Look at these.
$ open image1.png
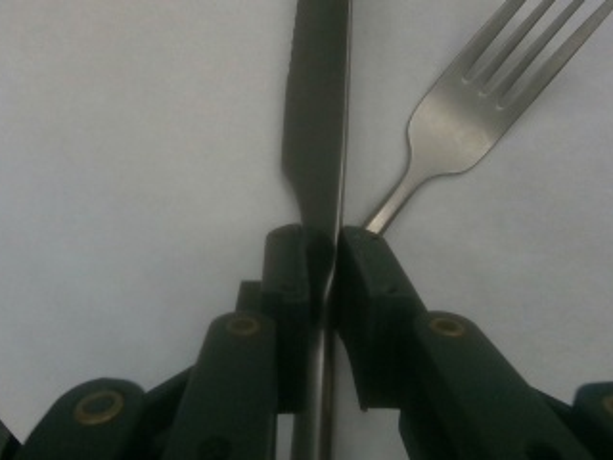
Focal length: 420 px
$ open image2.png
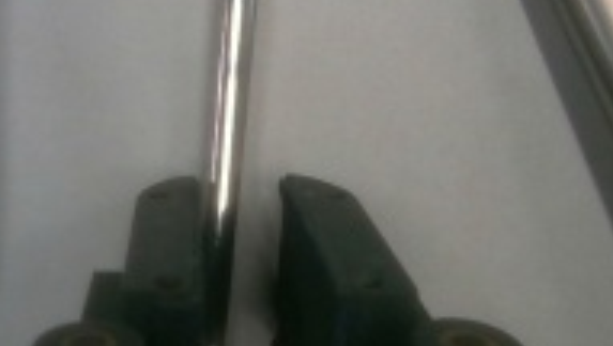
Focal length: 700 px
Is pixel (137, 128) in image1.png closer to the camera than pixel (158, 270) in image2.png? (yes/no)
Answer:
No.
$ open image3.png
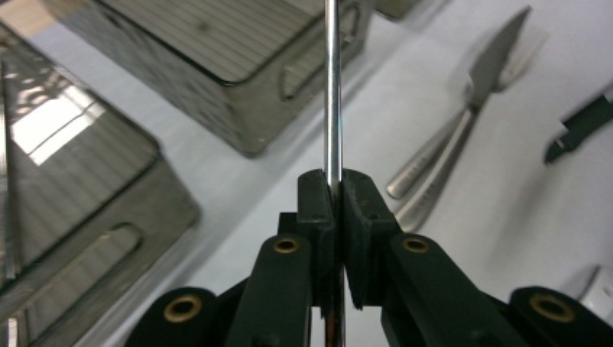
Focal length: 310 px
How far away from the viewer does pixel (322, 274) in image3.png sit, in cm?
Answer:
Approximately 7.8 centimetres.
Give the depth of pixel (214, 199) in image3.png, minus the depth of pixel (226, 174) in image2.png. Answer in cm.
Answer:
10.0 centimetres.
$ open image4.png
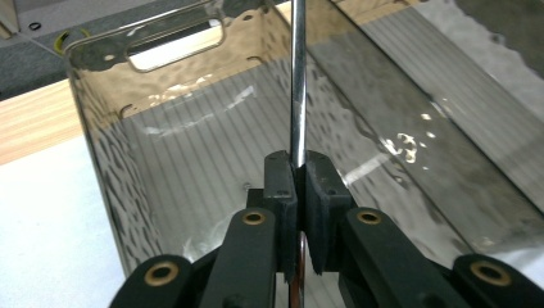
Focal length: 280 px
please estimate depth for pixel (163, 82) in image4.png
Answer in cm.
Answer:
Approximately 26.2 centimetres.
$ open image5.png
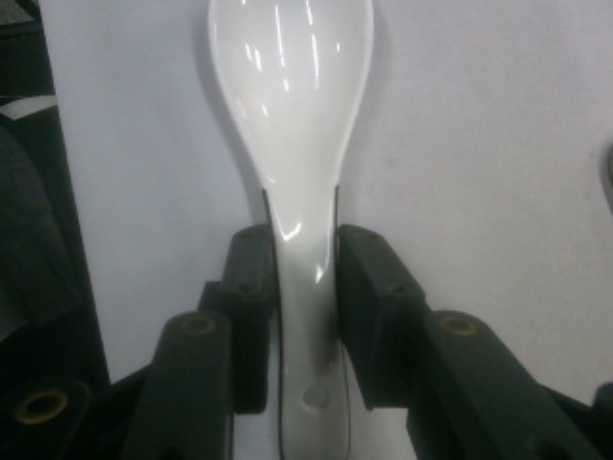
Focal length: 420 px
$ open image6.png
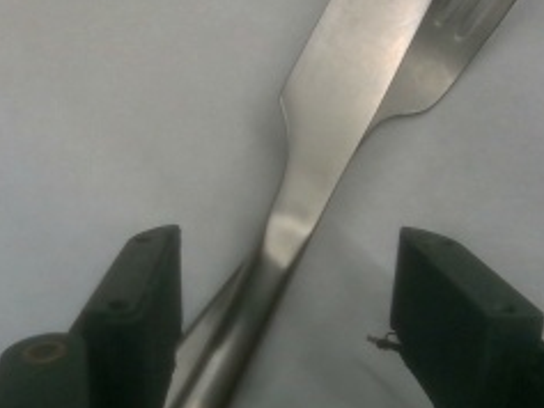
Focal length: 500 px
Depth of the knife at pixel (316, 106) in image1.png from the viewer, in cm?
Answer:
Approximately 9.6 centimetres.
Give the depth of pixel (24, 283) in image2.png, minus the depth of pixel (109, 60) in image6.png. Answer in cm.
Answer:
-2.4 centimetres.
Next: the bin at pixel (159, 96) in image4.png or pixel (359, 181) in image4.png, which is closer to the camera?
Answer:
Pixel (359, 181) in image4.png.
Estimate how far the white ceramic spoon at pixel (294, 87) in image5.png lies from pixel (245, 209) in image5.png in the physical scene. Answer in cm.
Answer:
Approximately 3.7 centimetres.
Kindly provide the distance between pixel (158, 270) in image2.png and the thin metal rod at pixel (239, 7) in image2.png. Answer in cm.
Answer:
Approximately 5.2 centimetres.
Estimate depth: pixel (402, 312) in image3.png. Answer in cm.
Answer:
Approximately 6.5 centimetres.
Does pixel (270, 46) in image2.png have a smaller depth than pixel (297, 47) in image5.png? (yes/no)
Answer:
No.
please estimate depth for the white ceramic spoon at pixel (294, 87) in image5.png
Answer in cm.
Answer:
Approximately 9.2 centimetres.
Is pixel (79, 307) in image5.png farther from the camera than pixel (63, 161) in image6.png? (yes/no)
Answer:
Yes.
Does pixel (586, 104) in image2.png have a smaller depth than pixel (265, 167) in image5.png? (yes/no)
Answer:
No.
